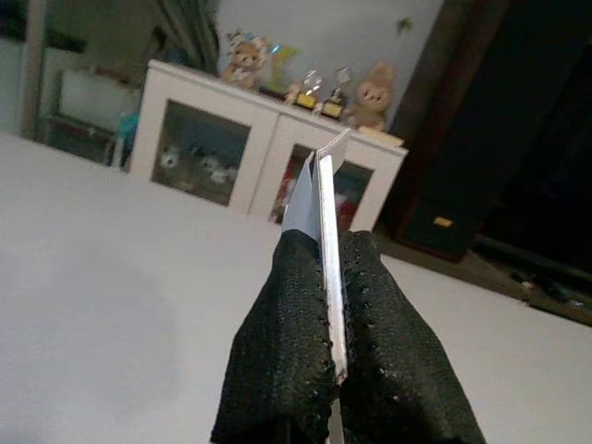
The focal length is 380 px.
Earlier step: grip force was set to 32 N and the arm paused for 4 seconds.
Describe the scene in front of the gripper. Two dark, stitched gripper fingers are pressed together around a thin, pale, flat item above a broad white surface. Behind them, the tilted view shows a low white cabinet with plush toys and trophies on top. A tall dark piece of furniture stands to the right.
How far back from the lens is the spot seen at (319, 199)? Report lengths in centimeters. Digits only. 9.6
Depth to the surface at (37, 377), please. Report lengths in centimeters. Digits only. 26.7
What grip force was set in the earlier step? The grip force was set to 32 N.
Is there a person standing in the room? No
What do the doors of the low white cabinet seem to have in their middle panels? Glass, or something clear like it
